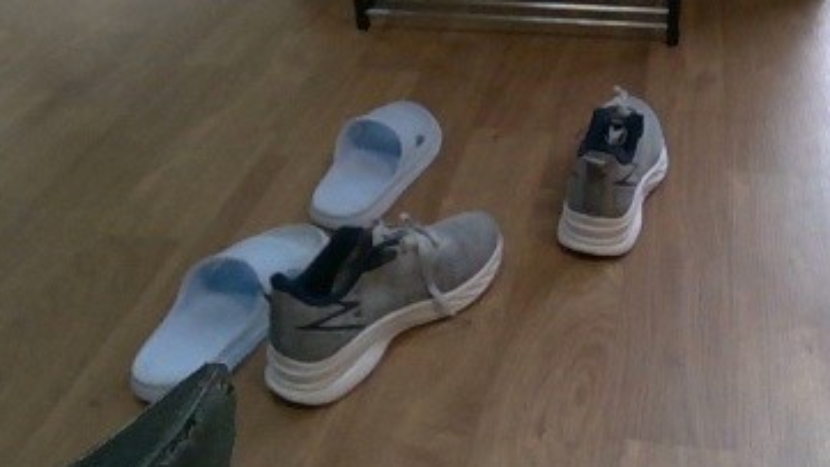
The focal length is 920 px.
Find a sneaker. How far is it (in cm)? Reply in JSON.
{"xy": [380, 284], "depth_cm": 84.3}
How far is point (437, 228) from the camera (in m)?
0.915
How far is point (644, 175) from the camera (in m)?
1.057
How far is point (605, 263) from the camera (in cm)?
96.0
